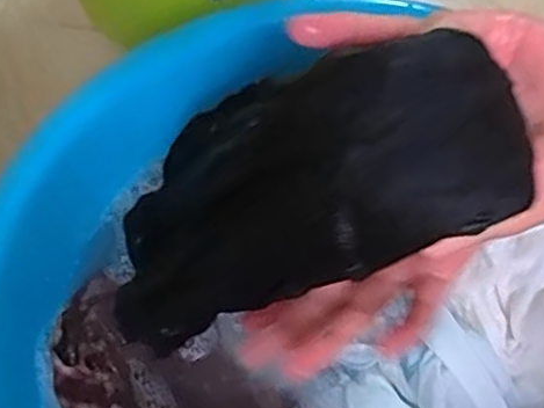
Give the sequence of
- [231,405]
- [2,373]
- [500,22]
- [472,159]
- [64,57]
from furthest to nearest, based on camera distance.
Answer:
[64,57] → [231,405] → [2,373] → [500,22] → [472,159]

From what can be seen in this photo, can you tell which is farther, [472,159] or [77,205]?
[77,205]

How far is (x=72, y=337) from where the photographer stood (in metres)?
0.559

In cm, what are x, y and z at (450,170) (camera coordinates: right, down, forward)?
(6.6, -1.2, 26.9)

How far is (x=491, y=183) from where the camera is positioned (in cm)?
26.8

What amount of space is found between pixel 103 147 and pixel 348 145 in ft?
1.027

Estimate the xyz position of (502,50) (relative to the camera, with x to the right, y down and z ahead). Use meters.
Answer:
(0.097, -0.065, 0.307)

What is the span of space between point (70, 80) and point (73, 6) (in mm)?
90

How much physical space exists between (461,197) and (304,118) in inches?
2.73

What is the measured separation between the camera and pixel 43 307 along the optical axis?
0.542m

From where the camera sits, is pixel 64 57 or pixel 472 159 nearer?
pixel 472 159

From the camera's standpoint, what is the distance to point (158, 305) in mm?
376

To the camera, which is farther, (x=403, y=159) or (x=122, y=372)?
(x=122, y=372)

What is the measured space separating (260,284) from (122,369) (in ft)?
0.801

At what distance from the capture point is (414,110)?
272mm

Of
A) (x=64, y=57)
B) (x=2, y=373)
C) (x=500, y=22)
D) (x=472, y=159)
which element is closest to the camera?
(x=472, y=159)

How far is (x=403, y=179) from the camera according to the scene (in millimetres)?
273

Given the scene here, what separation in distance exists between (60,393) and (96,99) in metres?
0.208

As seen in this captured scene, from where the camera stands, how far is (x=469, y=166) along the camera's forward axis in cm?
26.8

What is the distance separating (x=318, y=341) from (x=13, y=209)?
10.22 inches

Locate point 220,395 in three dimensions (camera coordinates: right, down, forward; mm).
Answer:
(-37, 140, 535)

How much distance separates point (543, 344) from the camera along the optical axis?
0.480 metres

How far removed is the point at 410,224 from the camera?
277 mm
